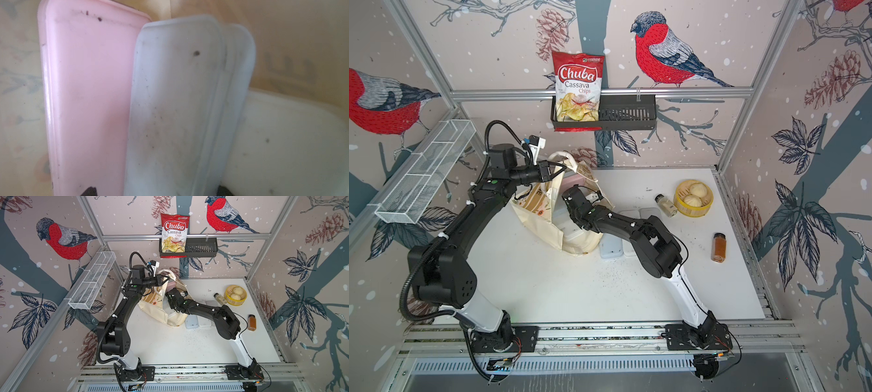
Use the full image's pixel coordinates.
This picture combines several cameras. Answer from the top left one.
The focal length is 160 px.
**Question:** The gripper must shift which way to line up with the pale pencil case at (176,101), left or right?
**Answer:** Confirmed: right.

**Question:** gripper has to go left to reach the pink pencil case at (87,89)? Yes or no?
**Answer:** yes

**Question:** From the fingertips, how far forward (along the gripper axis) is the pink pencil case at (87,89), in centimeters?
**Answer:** Close to 4.5 centimeters.

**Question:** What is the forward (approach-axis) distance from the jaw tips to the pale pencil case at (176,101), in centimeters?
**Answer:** Roughly 2.2 centimeters.

